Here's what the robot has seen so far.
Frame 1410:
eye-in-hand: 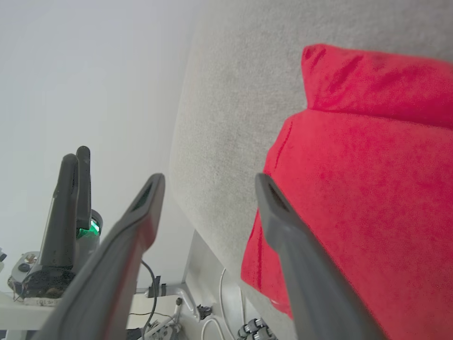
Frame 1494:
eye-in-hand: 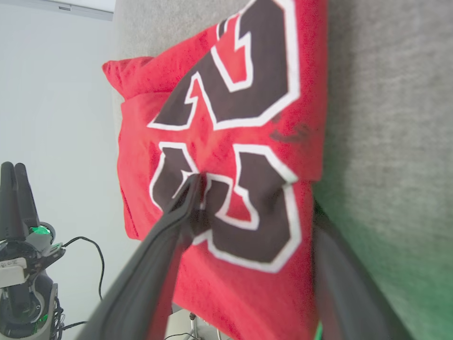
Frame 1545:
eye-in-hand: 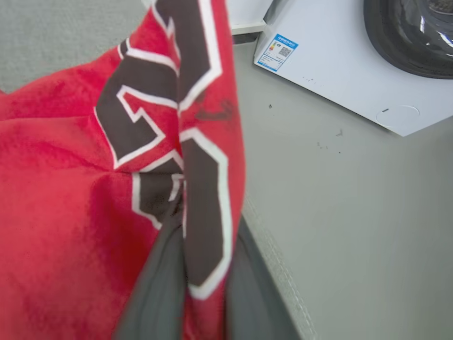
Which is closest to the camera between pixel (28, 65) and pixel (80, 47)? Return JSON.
{"result": "pixel (28, 65)"}
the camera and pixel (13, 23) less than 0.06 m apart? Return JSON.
{"result": false}
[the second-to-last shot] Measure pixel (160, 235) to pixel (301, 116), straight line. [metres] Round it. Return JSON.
{"result_m": 0.06}
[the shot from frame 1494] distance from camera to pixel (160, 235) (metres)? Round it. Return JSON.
{"result_m": 0.08}
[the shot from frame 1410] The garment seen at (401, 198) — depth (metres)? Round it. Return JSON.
{"result_m": 0.12}
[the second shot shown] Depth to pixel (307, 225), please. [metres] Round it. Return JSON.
{"result_m": 0.07}
